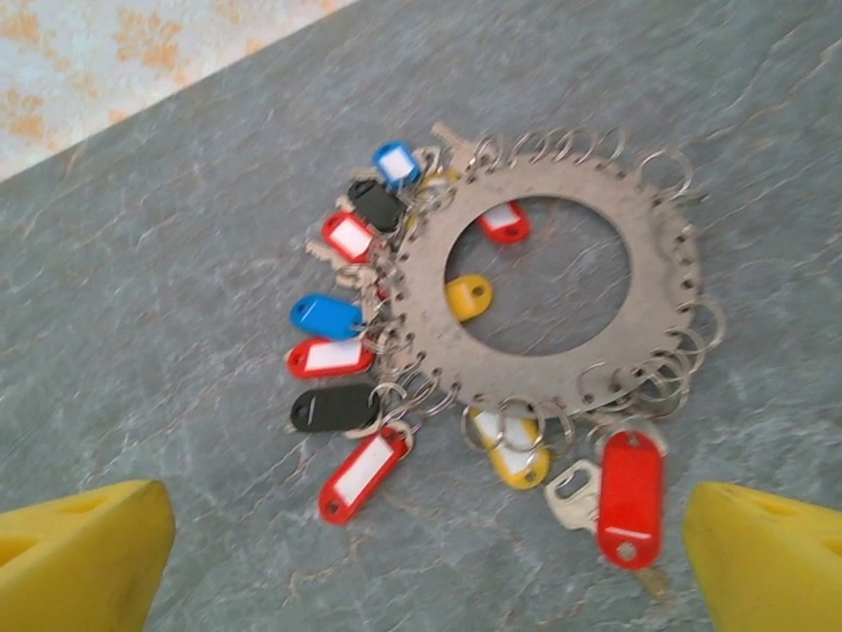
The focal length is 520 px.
If the robot shifts sideways to the camera's right, does it go toward or away from the red-tagged key at (629, 519)?
a) toward
b) away from
a

If a sideways scanning beam hits the blue tag at (325, 316) after the red tag at (504, 224), is it travelling toward the right or left?
a) left
b) right
a

If the red-tagged key at (629, 519) were moved farther out on its current side of the gripper, which way would it go in the image, right or left?
a) left
b) right
b

If the red tag at (504, 224) should be pushed away from the blue tag at (325, 316), do the fingers go on its left or right side in the camera image?
a) right
b) left
b

